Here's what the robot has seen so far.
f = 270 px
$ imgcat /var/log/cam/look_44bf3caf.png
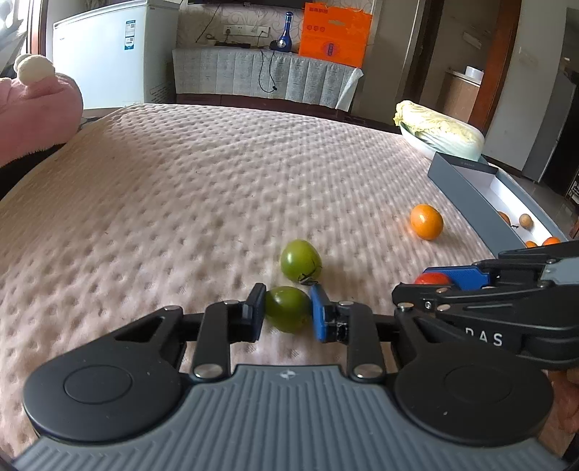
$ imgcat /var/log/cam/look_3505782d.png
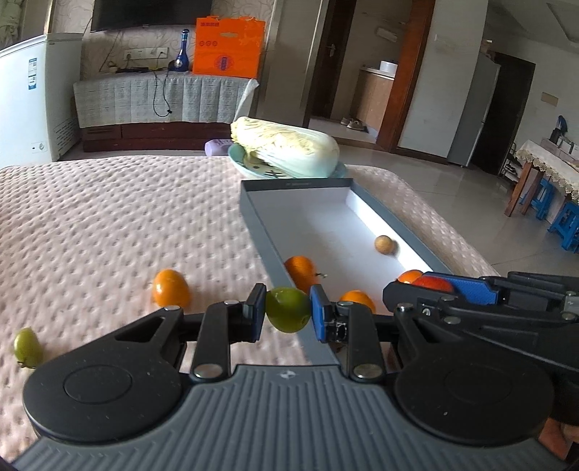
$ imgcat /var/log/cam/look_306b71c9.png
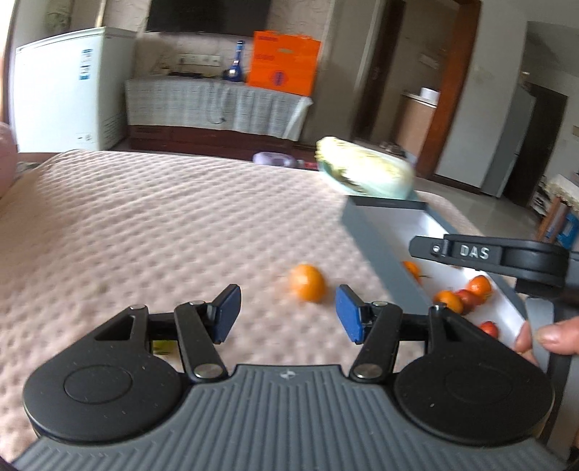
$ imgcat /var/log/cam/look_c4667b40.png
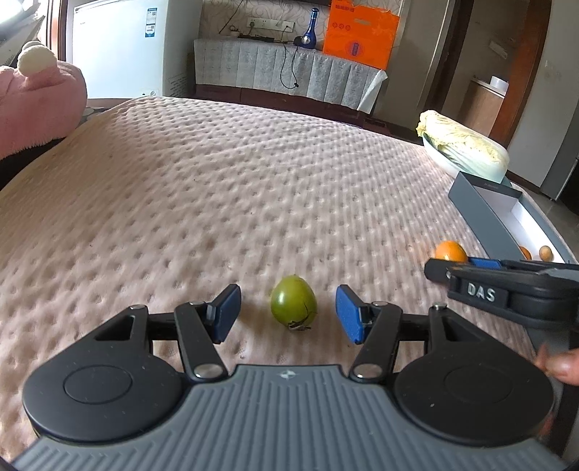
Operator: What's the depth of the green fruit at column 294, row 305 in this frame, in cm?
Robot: 14.9 centimeters
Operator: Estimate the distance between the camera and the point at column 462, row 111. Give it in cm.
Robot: 273.9 centimeters
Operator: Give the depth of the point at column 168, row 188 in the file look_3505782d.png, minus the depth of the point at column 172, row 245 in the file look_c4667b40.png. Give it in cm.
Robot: 17.7 centimeters
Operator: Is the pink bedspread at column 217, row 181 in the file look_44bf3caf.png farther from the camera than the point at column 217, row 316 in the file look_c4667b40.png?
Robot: Yes
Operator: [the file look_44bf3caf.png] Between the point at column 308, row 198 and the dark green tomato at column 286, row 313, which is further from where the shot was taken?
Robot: The point at column 308, row 198
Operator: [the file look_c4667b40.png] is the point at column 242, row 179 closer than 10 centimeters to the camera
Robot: No
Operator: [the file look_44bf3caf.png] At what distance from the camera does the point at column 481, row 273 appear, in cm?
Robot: 15.3 centimeters
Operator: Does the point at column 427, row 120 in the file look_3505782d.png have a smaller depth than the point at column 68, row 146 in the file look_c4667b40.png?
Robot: No
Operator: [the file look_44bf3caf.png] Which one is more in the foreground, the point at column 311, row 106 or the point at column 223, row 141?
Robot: The point at column 223, row 141
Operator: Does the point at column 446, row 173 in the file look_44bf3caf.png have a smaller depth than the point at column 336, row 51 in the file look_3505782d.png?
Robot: Yes
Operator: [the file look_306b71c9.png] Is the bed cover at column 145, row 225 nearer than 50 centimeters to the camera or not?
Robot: Yes
